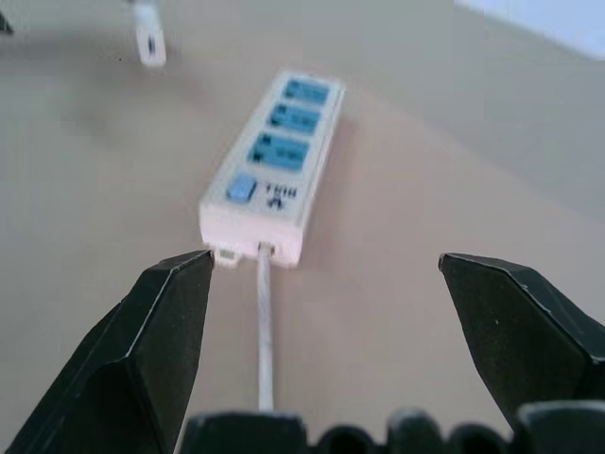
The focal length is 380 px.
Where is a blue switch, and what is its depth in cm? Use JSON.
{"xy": [242, 186], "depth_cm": 21.2}
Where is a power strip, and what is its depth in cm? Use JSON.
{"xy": [257, 202], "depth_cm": 20.9}
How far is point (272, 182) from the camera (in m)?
0.222
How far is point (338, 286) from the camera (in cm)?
23.0
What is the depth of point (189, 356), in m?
0.081
